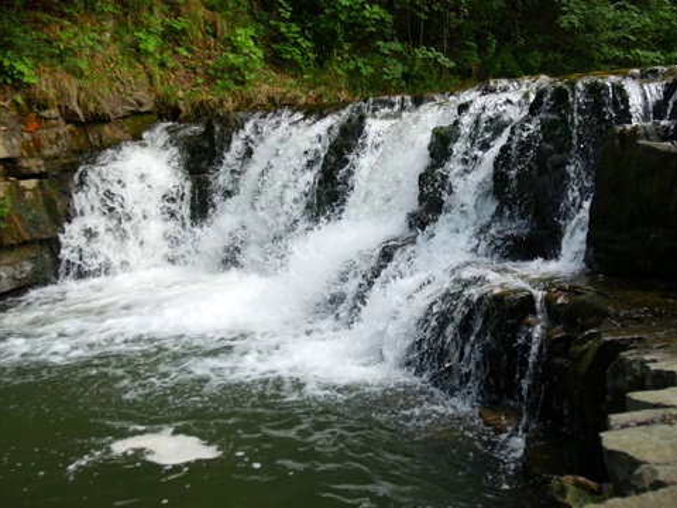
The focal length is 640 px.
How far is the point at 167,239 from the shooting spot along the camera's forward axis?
10.8m

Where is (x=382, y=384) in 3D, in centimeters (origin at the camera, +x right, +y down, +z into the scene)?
(41, 119, 586)

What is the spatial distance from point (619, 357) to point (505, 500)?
1.15 m

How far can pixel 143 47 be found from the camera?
12.2 m

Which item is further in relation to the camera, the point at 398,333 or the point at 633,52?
the point at 633,52

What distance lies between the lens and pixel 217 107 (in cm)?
1221

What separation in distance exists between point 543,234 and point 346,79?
25.8 ft

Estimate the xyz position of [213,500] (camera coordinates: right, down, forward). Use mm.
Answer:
(-787, 1562, 4150)

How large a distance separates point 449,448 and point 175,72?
1009 cm

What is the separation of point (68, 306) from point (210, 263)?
2.39 m

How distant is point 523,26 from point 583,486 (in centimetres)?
1385

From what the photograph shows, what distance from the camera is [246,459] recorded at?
15.3ft

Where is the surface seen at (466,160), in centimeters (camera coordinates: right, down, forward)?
(163, -120, 814)

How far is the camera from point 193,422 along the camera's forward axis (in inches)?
205

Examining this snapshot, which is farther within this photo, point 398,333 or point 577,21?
point 577,21

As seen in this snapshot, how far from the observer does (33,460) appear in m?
4.77

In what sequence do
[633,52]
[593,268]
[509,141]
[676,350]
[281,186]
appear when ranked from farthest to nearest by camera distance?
[633,52] > [281,186] > [509,141] > [593,268] > [676,350]

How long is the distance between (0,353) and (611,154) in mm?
6429

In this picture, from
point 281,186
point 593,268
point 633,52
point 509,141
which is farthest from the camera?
point 633,52

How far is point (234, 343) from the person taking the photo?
23.1ft

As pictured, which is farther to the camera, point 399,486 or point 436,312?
point 436,312

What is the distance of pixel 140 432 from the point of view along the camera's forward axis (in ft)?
16.7

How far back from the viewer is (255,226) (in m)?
10.4
